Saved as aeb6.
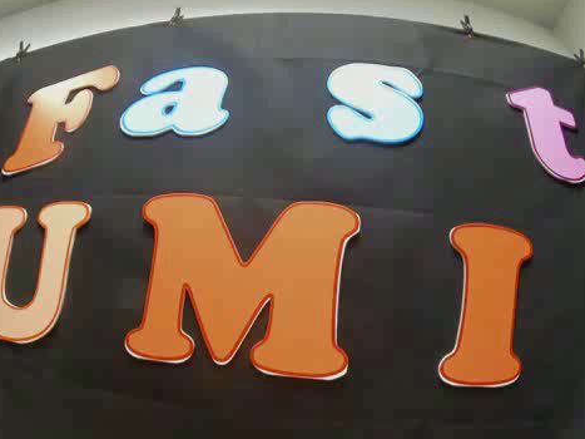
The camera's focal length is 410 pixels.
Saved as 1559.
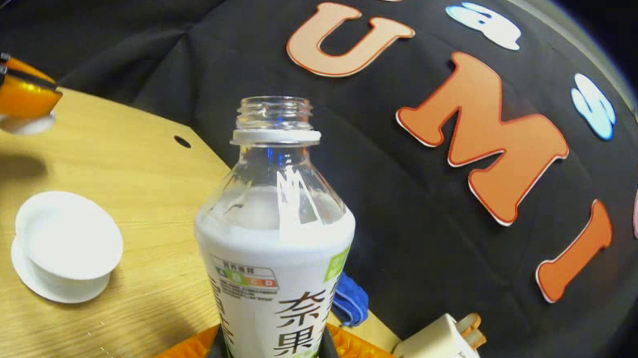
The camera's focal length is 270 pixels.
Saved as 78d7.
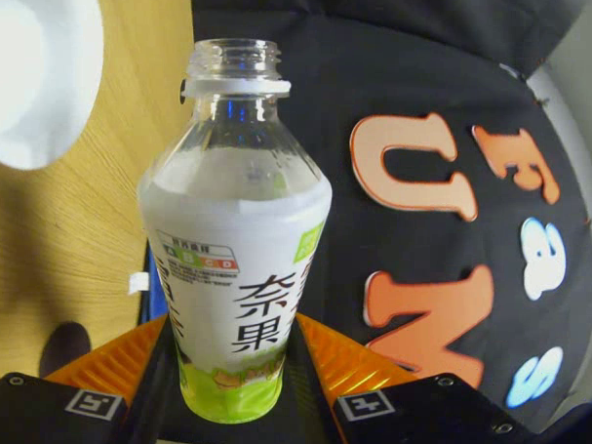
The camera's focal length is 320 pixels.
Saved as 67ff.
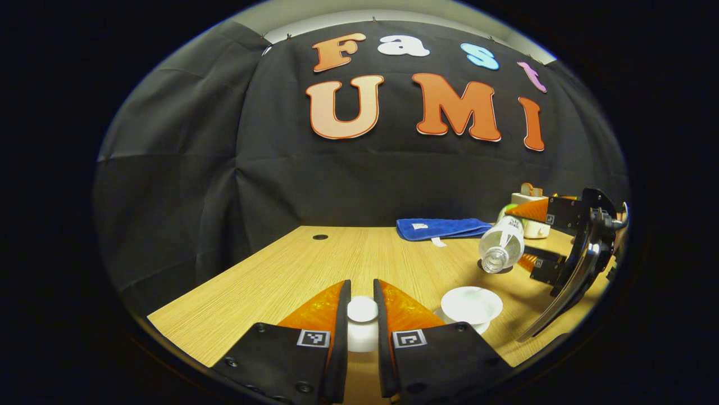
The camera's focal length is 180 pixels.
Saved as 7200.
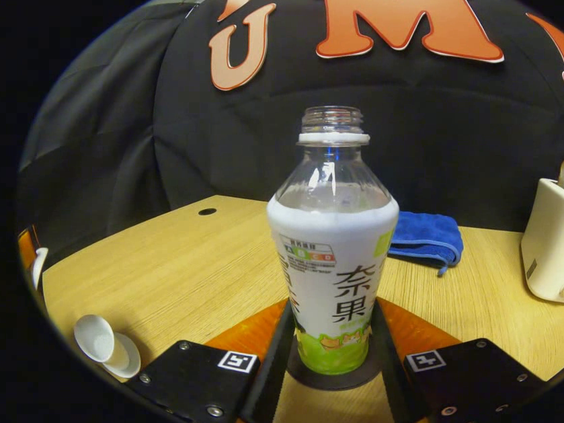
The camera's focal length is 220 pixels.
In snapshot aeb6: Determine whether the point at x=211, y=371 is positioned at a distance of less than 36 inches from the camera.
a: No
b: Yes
b
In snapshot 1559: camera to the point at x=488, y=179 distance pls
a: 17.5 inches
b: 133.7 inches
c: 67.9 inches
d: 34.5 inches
a
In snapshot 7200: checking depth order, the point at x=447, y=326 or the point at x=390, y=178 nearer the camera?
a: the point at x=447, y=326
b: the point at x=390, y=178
a
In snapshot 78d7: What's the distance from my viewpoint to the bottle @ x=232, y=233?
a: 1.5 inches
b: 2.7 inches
b
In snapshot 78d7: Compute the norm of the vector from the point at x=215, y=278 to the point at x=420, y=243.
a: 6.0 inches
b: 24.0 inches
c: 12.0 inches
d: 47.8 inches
b
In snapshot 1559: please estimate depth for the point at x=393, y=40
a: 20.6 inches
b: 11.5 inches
a
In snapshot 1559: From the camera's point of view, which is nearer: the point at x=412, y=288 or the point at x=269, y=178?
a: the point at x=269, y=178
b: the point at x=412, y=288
a
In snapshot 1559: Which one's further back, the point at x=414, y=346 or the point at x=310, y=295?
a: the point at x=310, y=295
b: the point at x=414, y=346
b
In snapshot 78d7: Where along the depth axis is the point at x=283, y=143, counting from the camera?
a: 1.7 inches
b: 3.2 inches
b
